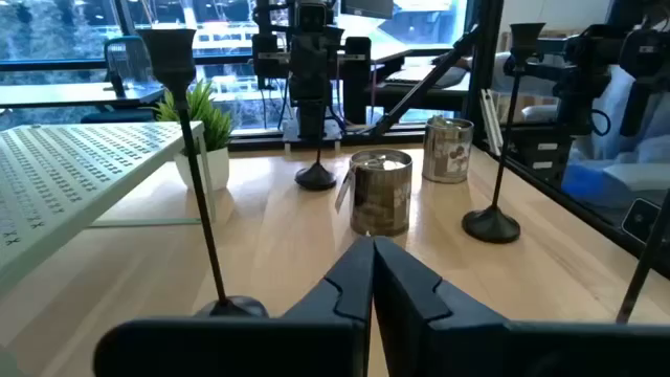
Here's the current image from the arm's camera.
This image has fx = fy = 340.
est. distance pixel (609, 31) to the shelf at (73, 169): 99 centimetres
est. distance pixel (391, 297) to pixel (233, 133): 80 centimetres
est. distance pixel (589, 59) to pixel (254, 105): 312 centimetres
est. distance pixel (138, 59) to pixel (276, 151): 305 centimetres
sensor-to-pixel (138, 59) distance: 303 centimetres
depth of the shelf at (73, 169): 27 centimetres
